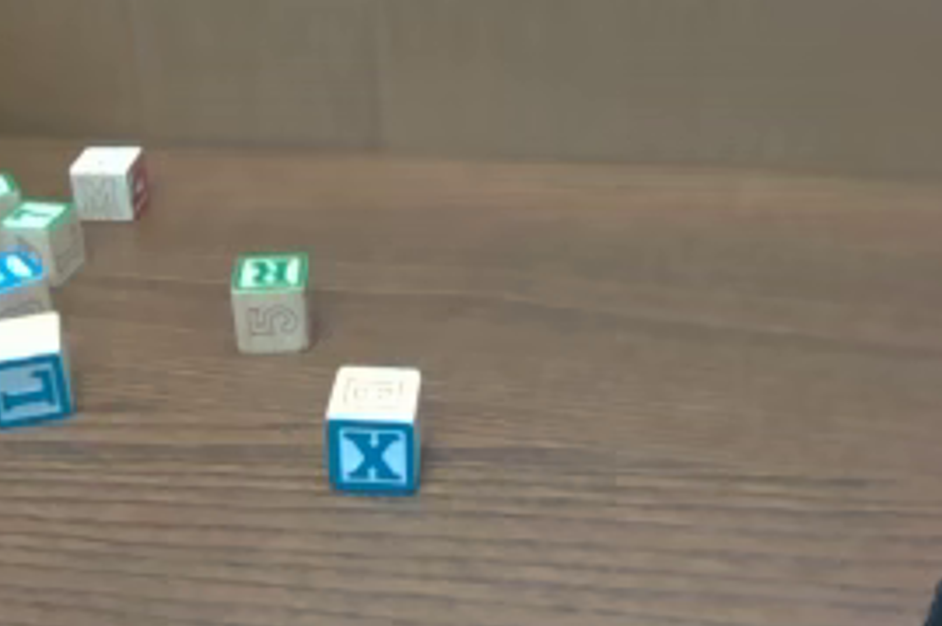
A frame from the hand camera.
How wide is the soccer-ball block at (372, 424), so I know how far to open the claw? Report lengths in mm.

About 30 millimetres, judging by the image.

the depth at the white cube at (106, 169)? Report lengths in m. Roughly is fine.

Roughly 0.58 metres.

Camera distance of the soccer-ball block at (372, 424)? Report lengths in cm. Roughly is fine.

Approximately 38 centimetres.

